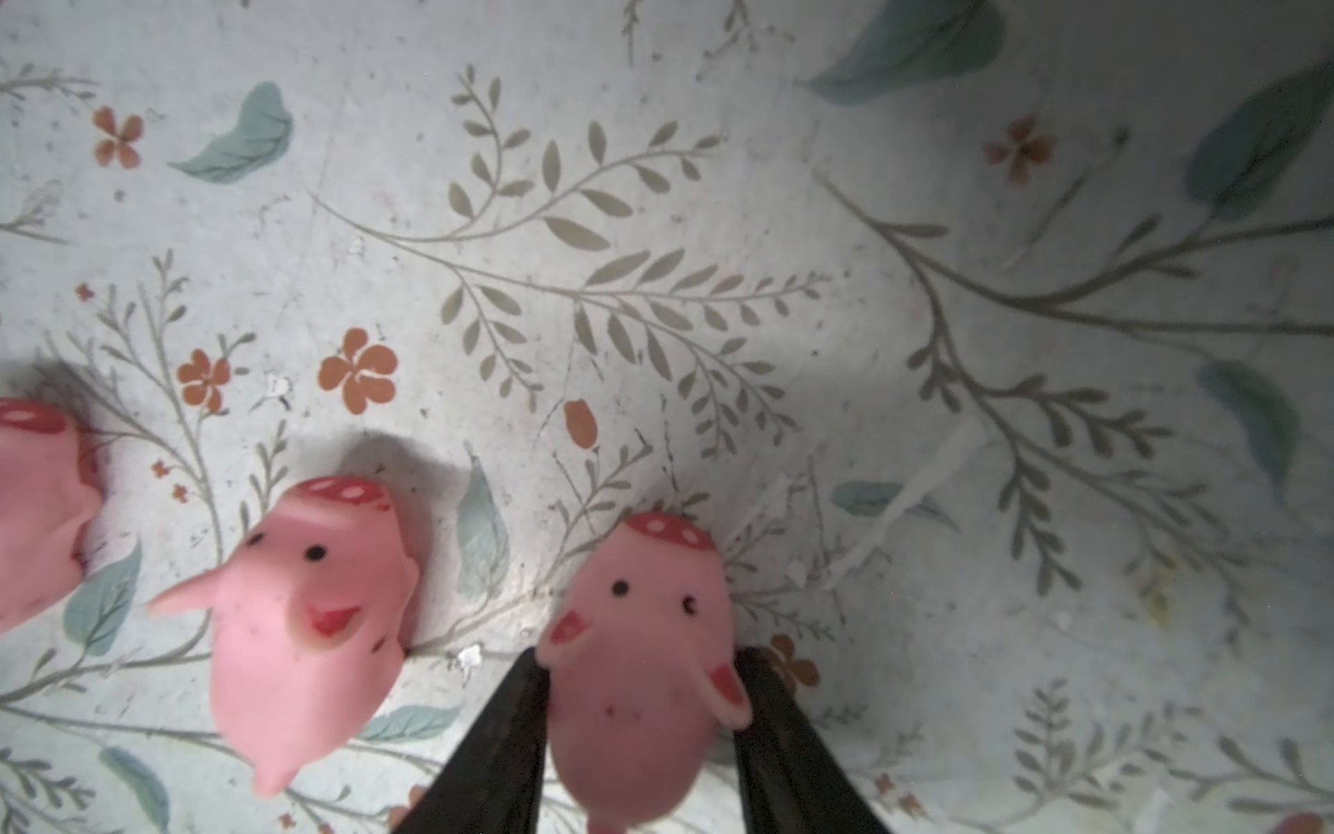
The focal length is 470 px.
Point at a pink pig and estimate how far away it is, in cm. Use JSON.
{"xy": [308, 595], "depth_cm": 7.6}
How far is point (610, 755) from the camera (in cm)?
7.4
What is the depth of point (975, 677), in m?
0.093
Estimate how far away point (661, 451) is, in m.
0.094
